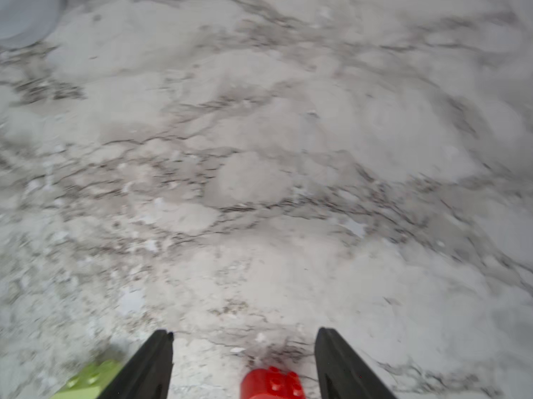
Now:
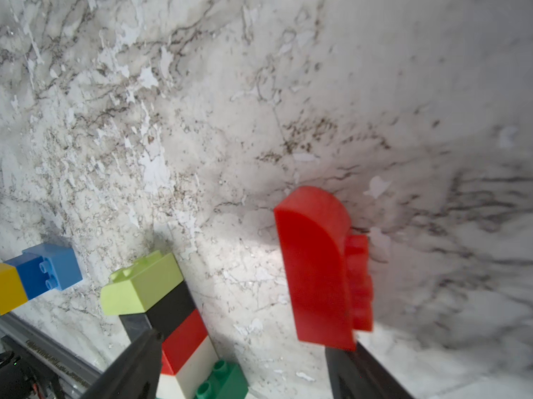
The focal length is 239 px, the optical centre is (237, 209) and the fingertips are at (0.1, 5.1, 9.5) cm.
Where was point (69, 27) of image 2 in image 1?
[96, 189]
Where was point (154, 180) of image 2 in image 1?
[127, 305]
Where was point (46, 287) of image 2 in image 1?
out of view
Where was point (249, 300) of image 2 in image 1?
out of view
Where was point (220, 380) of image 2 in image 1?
out of view
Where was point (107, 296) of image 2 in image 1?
out of view
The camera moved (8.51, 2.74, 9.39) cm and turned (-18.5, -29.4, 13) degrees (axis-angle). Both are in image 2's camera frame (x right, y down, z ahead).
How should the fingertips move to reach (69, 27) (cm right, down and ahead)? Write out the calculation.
In image 1: (96, 189)
Lens distortion: small
With the camera's turn undone = (96, 189) rotated by (18.5, 29.4, -13) degrees = (219, 132)
Disparity in x = 219 - 69 = 150 px
Pixels from centre = 219 - 237 = -18 px
Depth = (focal length * move right - pixels from centre * move ahead) / disparity = (239 * 8.51 - (-18) * 9.39) / 150 = (2033.89 - (-169.02)) / 150 = 2202.91 / 150 = 14.7 cm
Right of the camera ~ -10.4 cm
Down from the camera ~ -10.5 cm
From the fingertips = (right, down, depth) - fingertips = (-10.4, -10.5, 14.7) - (0.1, 5.1, 9.5) = (-10.5, -15.6, 5.2) cm
Is that point where the fingertips would close? no
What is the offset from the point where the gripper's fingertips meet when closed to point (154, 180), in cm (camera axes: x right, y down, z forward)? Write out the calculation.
In image 1: (127, 305)
Lens distortion: small
With the camera's turn undone = (127, 305) rotated by (18.5, 29.4, -13) degrees = (272, 224)
Disparity in x = 272 - 154 = 118 px
Pixels from centre = 272 - 237 = 35 px
Depth = (focal length * move right - pixels from centre * move ahead) / disparity = (239 * 8.51 - 35 * 9.39) / 118 = (2033.89 - 328.65) / 118 = 1705.24 / 118 = 14.5 cm
Right of the camera = (x - centre x) * depth / focal length = (154 - 237) * 14.5 / 239 = -5.0 cm
Down from the camera = (y - centre y) * depth / focal length = (180 - 209) * 14.5 / 239 = -1.8 cm
From the fingertips = (right, down, depth) - fingertips = (-5.0, -1.8, 14.5) - (0.1, 5.1, 9.5) = (-5.1, -6.9, 5.0) cm
Is that point where the fingertips would close? no
